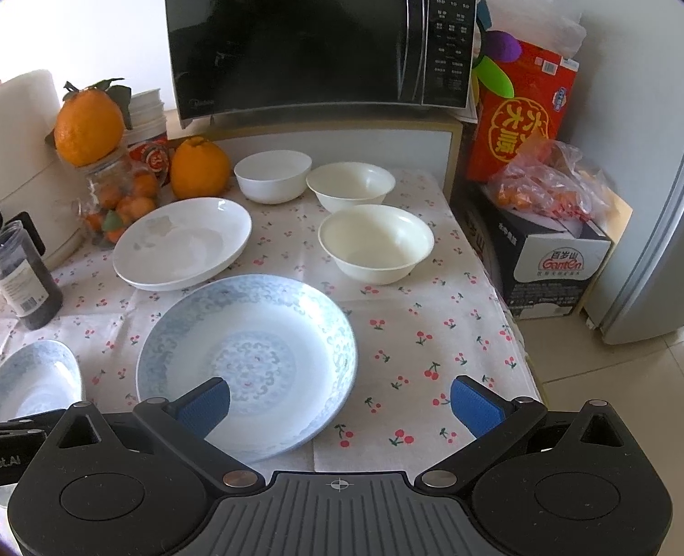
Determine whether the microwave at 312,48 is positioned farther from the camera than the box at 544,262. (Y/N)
N
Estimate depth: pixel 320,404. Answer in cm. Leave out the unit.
23.3
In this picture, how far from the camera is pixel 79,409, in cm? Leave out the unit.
6.6
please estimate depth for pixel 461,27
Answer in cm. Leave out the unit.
37.4
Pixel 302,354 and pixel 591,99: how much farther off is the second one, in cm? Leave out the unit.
27.5
